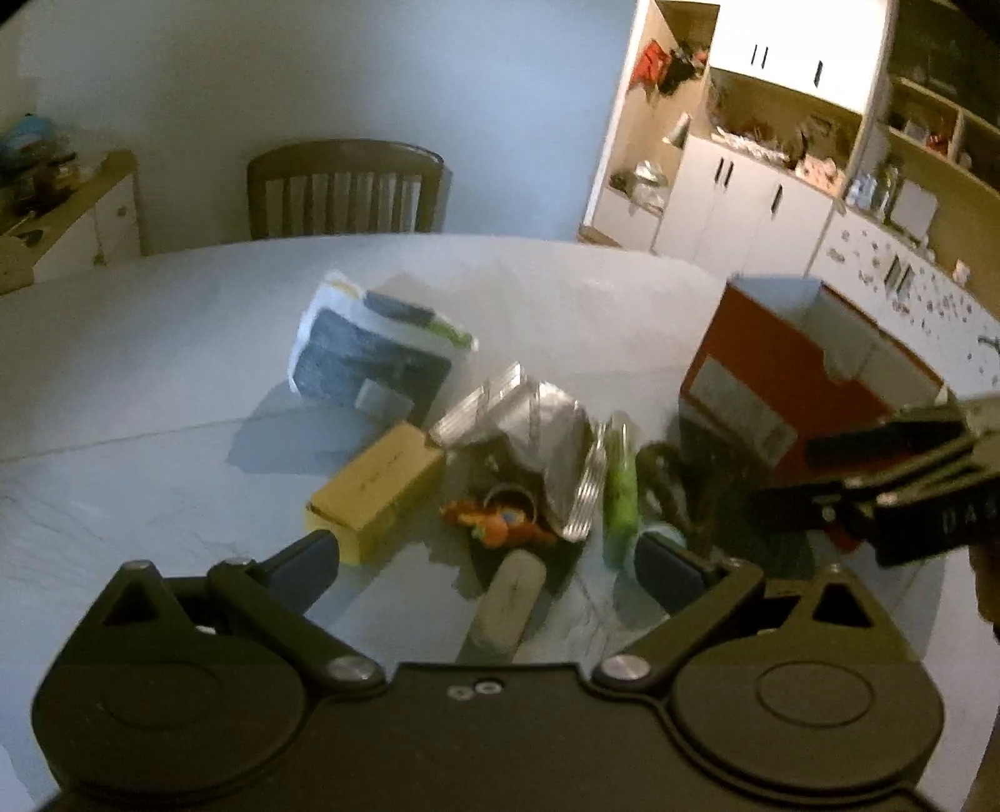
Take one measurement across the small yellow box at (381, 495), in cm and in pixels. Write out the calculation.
True size ≈ 3.5 cm
Opposite edges: (347, 464), (400, 513)
Size in the image = √((400 − 347)² + (513 − 464)²) = 72 px
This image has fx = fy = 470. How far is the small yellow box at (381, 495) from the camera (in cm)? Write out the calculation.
Distance from the camera = focal length × true size ÷ size in the image = 470 × 3.5 ÷ 72 = 22.8 cm
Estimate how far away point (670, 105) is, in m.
2.394
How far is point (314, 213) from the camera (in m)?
0.964
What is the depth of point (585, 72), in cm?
101.8
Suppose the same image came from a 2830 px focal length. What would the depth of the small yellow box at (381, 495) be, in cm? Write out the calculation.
Distance from the camera = focal length × true size ÷ size in the image = 2830 × 3.5 ÷ 72 = 137.6 cm
